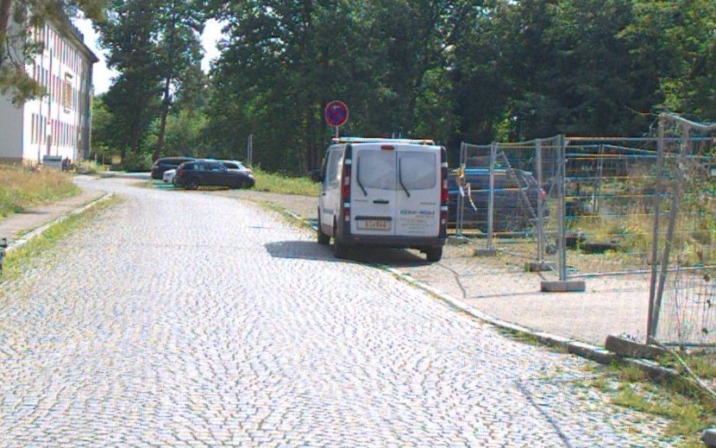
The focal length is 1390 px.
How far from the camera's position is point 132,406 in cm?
870

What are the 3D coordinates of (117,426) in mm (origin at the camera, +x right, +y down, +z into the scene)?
(-1378, 1110, 7945)

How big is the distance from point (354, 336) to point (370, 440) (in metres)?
4.78

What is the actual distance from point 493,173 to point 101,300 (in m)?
12.6

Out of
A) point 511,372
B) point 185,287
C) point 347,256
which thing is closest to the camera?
point 511,372

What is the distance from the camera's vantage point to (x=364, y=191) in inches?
930

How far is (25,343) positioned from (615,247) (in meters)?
16.6

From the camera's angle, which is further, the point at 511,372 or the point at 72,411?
the point at 511,372

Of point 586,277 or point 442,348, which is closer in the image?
point 442,348

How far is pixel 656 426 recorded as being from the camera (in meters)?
9.24

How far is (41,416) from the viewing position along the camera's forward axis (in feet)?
27.0

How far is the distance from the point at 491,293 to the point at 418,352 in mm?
6085

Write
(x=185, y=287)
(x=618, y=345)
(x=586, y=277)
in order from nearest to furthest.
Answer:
(x=618, y=345) → (x=185, y=287) → (x=586, y=277)

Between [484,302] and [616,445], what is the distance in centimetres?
862

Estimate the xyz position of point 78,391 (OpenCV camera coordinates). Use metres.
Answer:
(-1.84, 1.05, 9.10)

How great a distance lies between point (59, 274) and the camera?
1781cm

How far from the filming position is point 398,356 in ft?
38.2

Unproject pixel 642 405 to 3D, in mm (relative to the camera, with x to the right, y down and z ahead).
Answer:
(2012, 1226, 10207)

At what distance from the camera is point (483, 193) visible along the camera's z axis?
27.3 metres

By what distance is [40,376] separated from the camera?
9741mm

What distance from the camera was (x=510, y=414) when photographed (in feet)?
30.0

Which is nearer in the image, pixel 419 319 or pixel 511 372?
pixel 511 372

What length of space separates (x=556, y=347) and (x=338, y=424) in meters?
5.20
